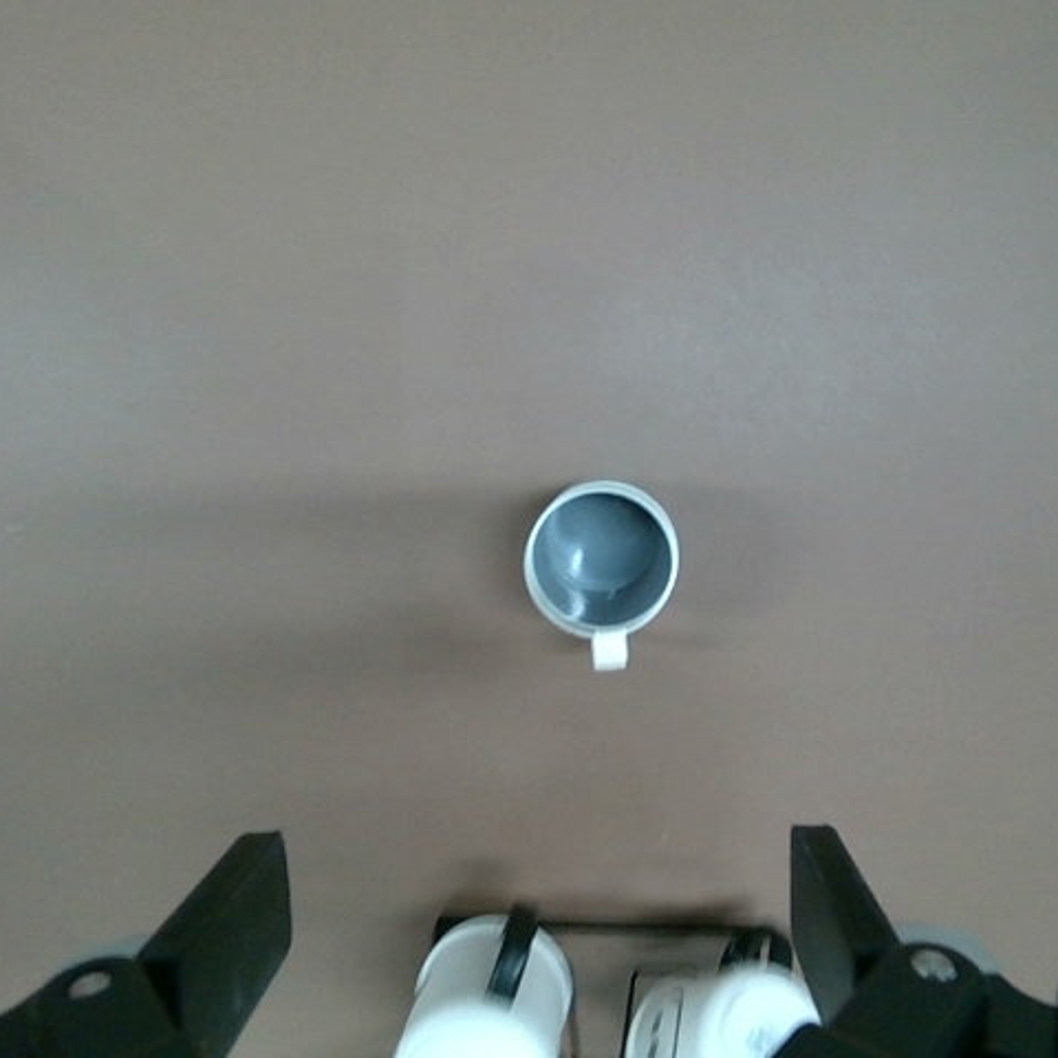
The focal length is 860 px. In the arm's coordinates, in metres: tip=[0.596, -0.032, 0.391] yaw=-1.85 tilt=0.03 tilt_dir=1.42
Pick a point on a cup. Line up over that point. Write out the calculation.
Cup: at (602, 549)
Going straight down, the gripper lands at: (592, 554)
Error right in the image ≈ 0.007 m
Error up in the image ≈ 0.002 m
Image right, in the arm's axes = (cos(yaw), sin(yaw)) = (cos(-1.85), sin(-1.85)) = (-0.276, -0.961)
Image up, in the arm's axes = (-sin(yaw), cos(yaw)) = (0.961, -0.276)
Move = error right × image right + error up × image up = 0.007 × (-0.276, -0.961) + 0.002 × (0.961, -0.276) = (0.000, -0.007) m
Target = tip + move = (0.596, -0.032) + (0.000, -0.007) = (0.596, -0.039) m
Length of the move = √(0.000² + (-0.007)²) = 0.007 m
Lined up already (within 0.02 m)? 0.007 < 0.02, so yes
